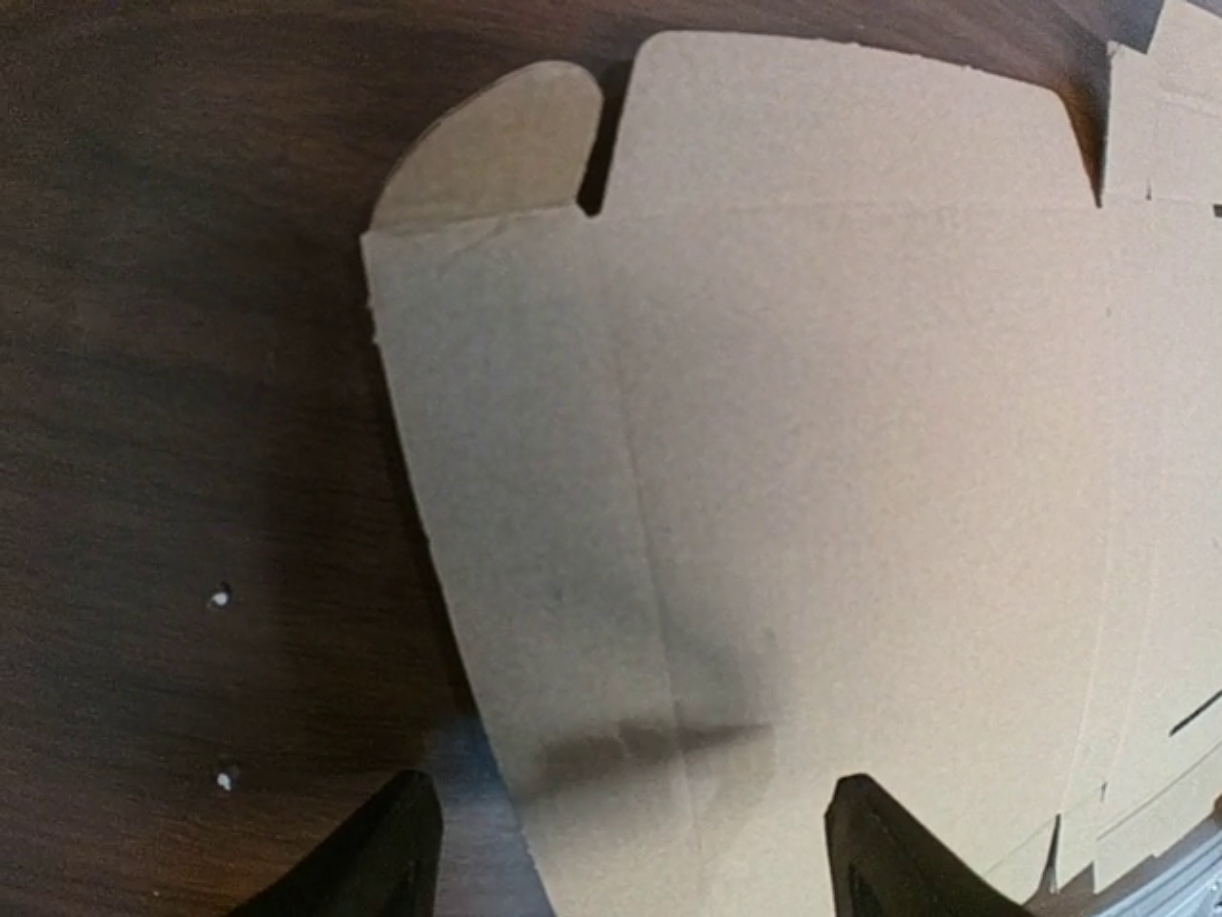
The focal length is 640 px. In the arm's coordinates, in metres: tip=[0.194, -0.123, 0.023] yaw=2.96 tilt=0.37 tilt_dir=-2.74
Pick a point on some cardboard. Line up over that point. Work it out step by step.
Cardboard: at (812, 449)
Spot straight below the gripper: (601, 744)
Gap right in the image ≈ 0.039 m
Gap up in the image ≈ 0.052 m
Image right, in the arm's axes = (cos(yaw), sin(yaw)) = (cos(2.96), sin(2.96)) = (-0.984, 0.181)
Image up, in the arm's axes = (-sin(yaw), cos(yaw)) = (-0.181, -0.984)
Move = gap right × image right + gap up × image up = 0.039 × (-0.984, 0.181) + 0.052 × (-0.181, -0.984) = (-0.048, -0.044) m
New position = tip + move = (0.194, -0.123) + (-0.048, -0.044) = (0.146, -0.167) m
Distance to move = √((-0.048)² + (-0.044)²) = 0.065 m
Already lined up (within 0.02 m)? 0.065 ≥ 0.02, so no
